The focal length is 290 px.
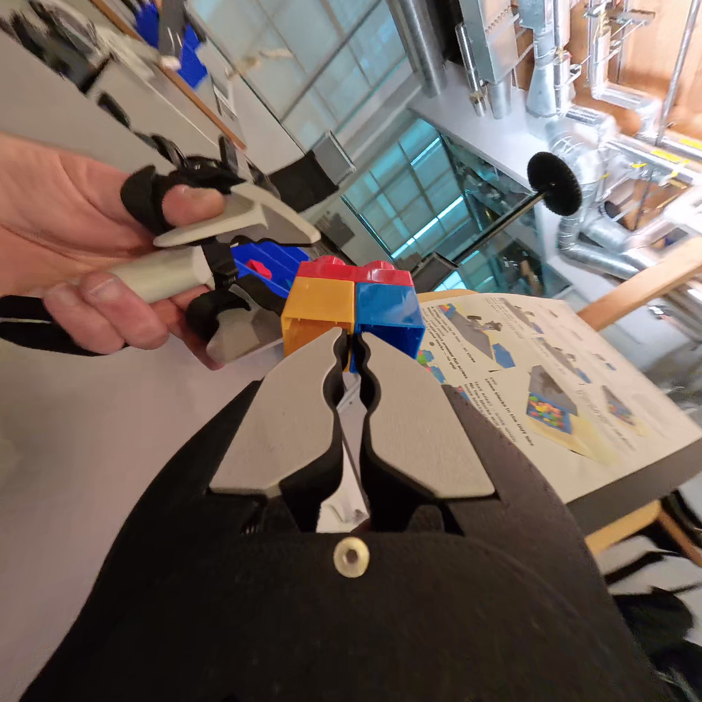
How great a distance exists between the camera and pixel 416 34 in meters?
3.674

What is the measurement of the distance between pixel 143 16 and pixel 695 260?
137.22 inches

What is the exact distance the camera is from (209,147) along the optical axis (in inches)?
48.78

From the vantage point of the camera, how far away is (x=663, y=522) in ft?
3.475

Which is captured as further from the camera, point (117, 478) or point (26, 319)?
point (117, 478)

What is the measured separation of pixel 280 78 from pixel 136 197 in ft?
18.149

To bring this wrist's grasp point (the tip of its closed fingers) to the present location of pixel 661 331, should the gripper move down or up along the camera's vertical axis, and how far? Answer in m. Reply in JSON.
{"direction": "up", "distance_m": 0.193}

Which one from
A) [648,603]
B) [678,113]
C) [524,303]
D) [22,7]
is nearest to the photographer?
[524,303]

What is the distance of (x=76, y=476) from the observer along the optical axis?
20.3 cm

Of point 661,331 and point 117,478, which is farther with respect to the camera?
point 661,331

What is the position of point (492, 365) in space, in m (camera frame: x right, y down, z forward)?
(0.177, 0.018, 0.368)

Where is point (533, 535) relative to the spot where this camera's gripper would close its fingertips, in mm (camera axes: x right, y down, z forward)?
(35, 43, -88)

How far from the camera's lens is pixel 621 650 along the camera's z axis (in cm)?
4.4

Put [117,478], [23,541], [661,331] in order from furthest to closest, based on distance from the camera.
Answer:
[661,331]
[117,478]
[23,541]

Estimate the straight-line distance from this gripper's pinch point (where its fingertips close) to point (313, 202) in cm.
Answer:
126.7

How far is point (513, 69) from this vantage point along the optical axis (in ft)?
10.614

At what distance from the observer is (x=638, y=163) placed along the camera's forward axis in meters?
2.598

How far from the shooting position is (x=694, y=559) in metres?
1.007

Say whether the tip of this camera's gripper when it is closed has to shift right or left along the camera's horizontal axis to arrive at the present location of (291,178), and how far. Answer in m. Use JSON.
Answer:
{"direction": "left", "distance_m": 0.281}

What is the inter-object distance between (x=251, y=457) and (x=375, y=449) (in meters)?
0.030

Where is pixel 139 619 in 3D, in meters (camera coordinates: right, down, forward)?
(-0.031, 0.039, 0.043)

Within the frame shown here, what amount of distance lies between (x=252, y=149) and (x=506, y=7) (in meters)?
3.434

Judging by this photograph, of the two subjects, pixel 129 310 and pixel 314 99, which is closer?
pixel 129 310

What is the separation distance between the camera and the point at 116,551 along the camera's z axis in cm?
5.4

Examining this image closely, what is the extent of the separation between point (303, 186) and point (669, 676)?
4.353 m

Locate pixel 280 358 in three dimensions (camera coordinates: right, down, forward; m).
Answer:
(-0.121, 0.013, 0.507)

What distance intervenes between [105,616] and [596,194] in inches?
159.39
